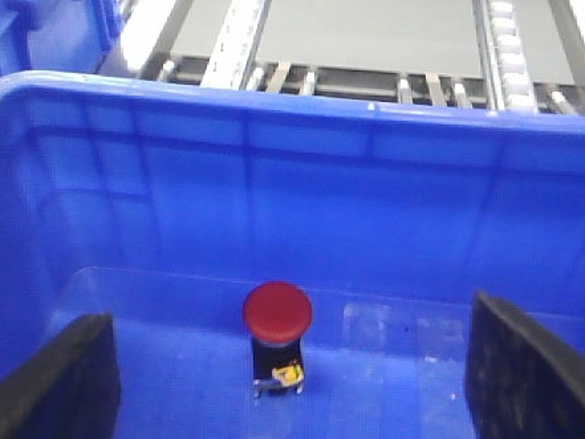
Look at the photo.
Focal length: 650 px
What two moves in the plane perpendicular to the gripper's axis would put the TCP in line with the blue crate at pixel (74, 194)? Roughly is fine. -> left: 13 cm and down: 9 cm
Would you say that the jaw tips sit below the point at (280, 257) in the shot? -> yes
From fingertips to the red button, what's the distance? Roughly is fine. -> 24 cm
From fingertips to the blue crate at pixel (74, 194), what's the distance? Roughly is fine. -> 33 cm
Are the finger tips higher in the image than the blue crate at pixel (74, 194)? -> no
